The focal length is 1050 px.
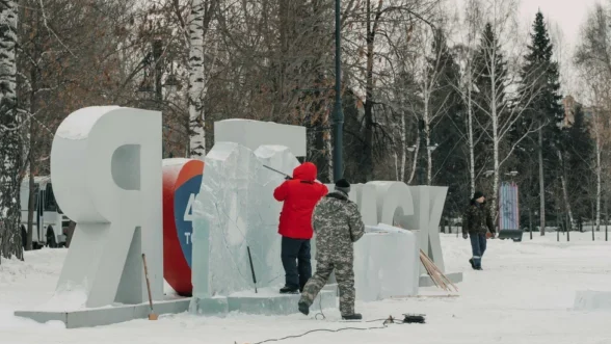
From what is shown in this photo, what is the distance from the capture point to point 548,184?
72.1 meters

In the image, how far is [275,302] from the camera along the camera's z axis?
13390 millimetres

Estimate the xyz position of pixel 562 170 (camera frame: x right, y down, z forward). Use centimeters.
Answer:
(1693, -7, 6940)

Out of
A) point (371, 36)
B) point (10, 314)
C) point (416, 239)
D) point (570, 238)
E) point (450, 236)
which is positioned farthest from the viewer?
point (570, 238)

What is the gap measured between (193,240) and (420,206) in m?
7.95

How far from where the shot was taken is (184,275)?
1509cm

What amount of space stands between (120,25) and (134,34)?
3.07 metres

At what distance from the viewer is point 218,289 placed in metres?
13.5

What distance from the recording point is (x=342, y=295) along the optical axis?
42.3 feet

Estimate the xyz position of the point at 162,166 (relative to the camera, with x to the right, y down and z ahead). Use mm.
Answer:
(-2091, -76, 15379)

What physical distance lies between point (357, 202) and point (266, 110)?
31.0 ft

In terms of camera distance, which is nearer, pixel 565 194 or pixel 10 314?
pixel 10 314

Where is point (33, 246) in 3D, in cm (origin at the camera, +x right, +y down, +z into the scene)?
(-1184, 326, 4570)

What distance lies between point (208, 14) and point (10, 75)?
21.1ft

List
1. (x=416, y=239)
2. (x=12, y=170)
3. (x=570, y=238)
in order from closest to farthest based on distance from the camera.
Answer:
(x=416, y=239), (x=12, y=170), (x=570, y=238)

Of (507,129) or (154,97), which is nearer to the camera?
(154,97)

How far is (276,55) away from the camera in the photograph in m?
26.8

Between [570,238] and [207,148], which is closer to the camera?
[207,148]

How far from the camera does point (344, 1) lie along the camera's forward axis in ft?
99.5

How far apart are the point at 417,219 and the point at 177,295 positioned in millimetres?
6705

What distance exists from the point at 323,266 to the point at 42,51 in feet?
46.6

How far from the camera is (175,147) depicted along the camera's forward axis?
2755cm

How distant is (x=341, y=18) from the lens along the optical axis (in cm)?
2942
